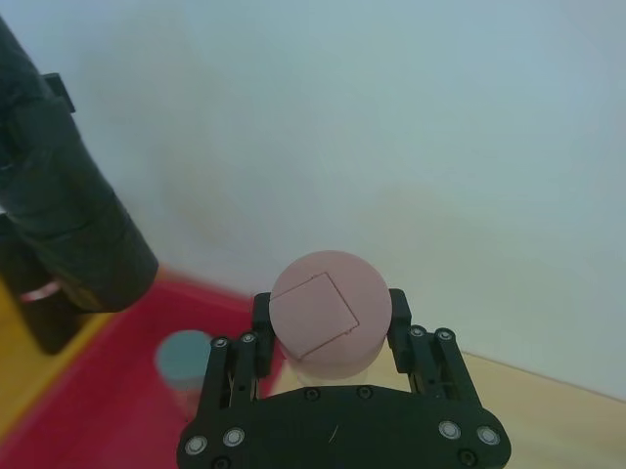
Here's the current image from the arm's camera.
Operator: Which object has the greater depth, pixel column 119, row 360 or pixel column 239, row 21?
Robot: pixel column 119, row 360
Operator: Depth estimate for pixel column 53, row 452, please.
Robot: 13.0 in
Operator: Pixel column 266, row 205 vs pixel column 554, row 165, which is nearer the lens?
Robot: pixel column 554, row 165
